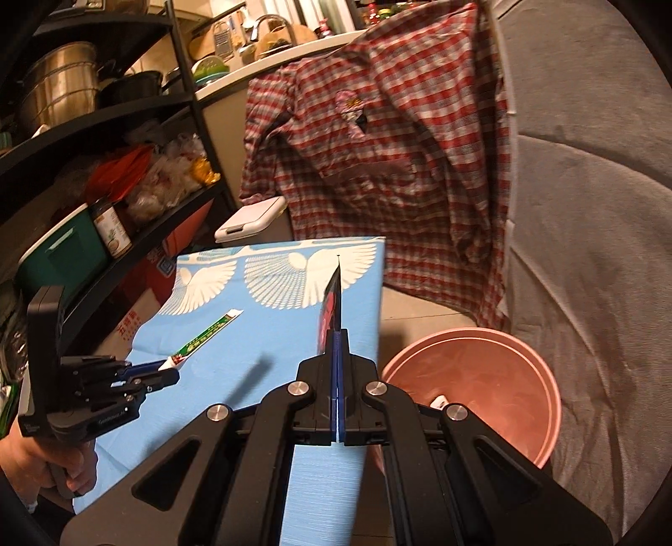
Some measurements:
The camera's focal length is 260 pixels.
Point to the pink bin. (483, 378)
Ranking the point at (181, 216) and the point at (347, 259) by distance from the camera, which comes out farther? The point at (181, 216) is farther.
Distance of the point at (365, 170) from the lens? Estimated at 25.1 inches.
